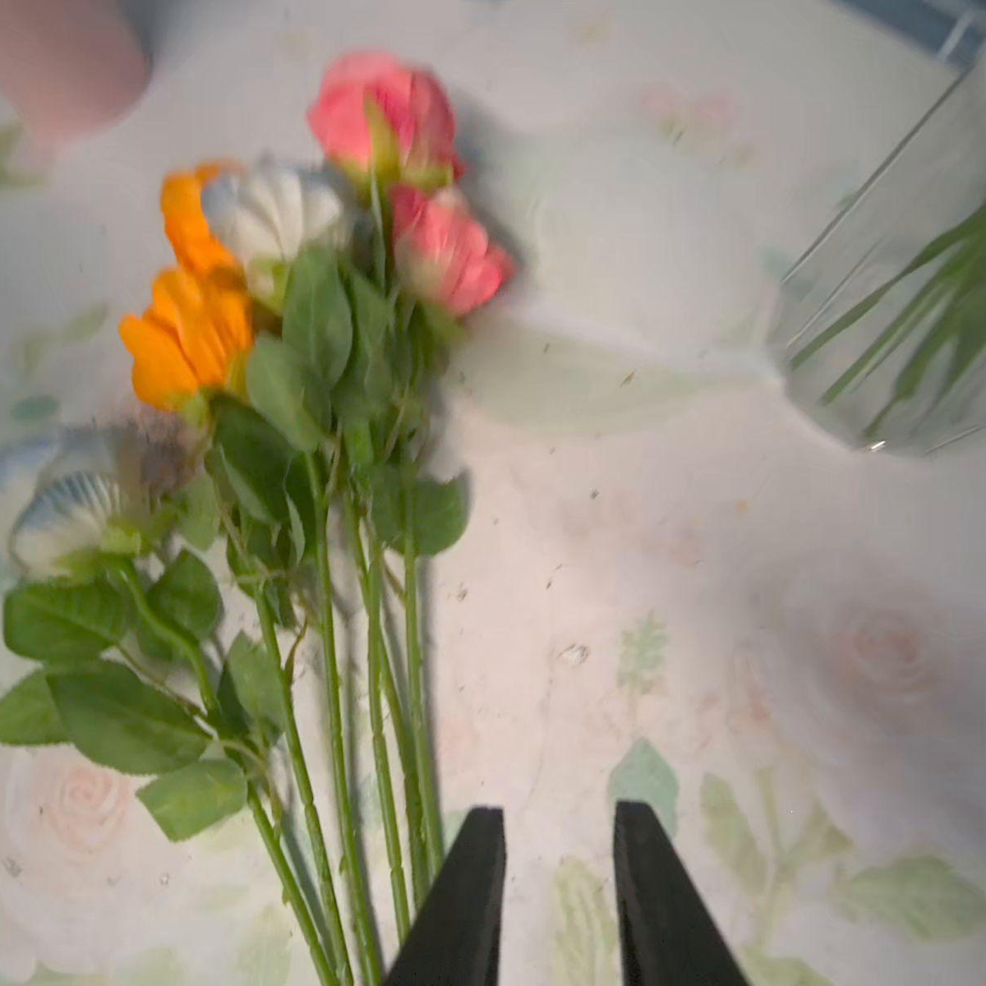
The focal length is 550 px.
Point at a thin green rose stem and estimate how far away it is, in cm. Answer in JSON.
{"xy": [320, 487], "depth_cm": 26.3}
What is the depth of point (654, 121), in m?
0.35
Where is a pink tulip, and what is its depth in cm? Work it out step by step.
Location: (451, 261)
Endpoints: (401, 274), (474, 218)
Apparent span = √((474 − 401)² + (274 − 218)²) = 92 px
Actual span ≈ 4.3 cm
Distance from the camera = focal length × actual span ÷ apparent span = 550 × 4.3 ÷ 92 = 25.7 cm
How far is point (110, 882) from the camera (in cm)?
24.4
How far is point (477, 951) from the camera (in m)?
0.07
